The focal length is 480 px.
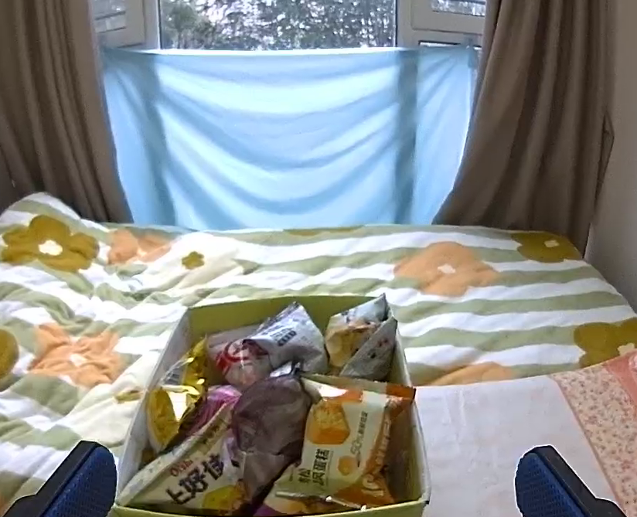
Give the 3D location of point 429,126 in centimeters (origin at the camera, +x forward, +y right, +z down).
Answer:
(167.1, 40.2, -49.0)

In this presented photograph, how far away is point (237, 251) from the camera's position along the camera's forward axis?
135.3cm

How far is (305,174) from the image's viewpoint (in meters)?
1.734

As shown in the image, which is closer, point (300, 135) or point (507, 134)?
point (507, 134)

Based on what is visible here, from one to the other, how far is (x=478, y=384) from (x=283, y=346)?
12.04 inches

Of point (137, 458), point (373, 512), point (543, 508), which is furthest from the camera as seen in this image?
point (137, 458)

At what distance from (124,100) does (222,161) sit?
0.442m

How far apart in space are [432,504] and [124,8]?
177.2 cm

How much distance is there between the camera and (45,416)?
78.0 centimetres

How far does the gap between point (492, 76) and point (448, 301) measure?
756 millimetres

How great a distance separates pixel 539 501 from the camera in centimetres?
9.2

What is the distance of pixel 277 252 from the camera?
1.376m

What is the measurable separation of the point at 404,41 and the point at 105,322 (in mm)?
1325

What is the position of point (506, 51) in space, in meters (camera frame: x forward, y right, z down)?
(1.327, 0.587, -0.670)

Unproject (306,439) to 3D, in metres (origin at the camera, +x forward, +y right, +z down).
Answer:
(0.372, -0.010, 0.148)

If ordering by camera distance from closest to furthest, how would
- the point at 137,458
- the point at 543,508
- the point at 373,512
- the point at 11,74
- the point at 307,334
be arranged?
the point at 543,508 → the point at 373,512 → the point at 137,458 → the point at 307,334 → the point at 11,74

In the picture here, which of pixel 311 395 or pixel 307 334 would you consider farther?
pixel 307 334

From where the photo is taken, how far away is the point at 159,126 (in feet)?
5.388

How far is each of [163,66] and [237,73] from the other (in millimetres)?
272

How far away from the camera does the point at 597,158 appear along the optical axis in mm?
1396

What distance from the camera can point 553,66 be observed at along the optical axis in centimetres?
135.3

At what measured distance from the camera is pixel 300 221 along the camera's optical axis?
5.907 feet

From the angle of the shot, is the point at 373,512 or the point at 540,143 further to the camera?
the point at 540,143
